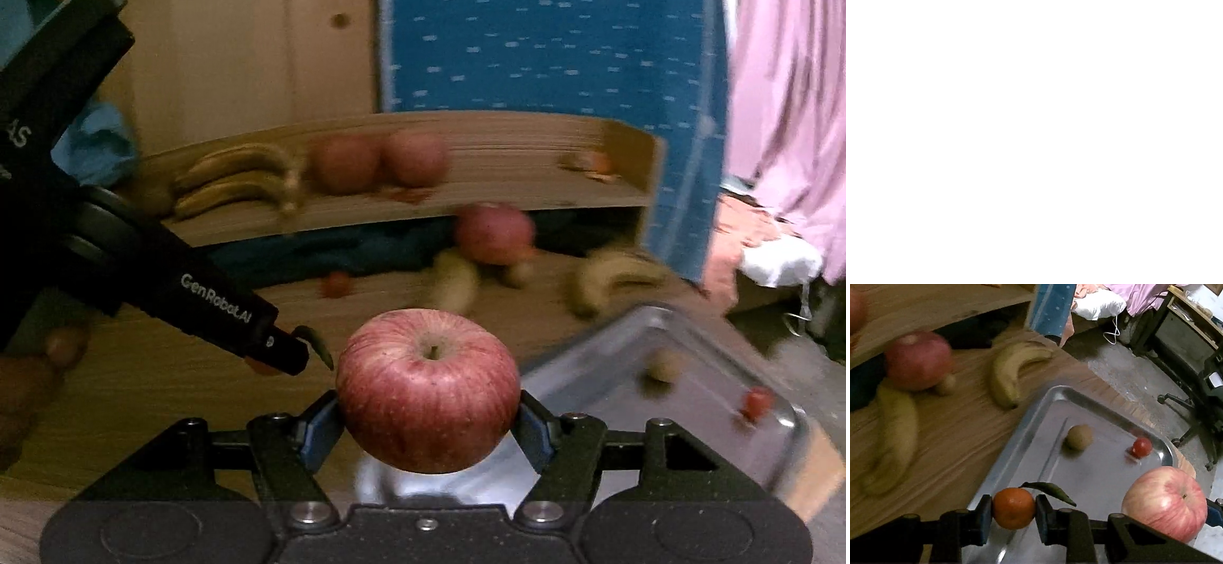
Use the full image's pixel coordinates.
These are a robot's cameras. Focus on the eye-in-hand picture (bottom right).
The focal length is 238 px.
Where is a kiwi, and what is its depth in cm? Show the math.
Pixel: (1079, 437)
Opposite edges: (1063, 441), (1092, 437)
Size in the image = sqrt((1092 - 1063)^2 + (441 - 437)^2) = 29 px
True size: about 3.2 cm
Distance = focal length * true size / size in the image = 238 * 3.2 / 29 = 26.3 cm
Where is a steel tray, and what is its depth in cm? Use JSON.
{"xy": [1114, 416], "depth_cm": 28.4}
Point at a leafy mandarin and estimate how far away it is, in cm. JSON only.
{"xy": [1013, 508], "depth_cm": 13.9}
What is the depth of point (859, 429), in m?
0.218
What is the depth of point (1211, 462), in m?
1.299
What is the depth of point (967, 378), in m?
0.281
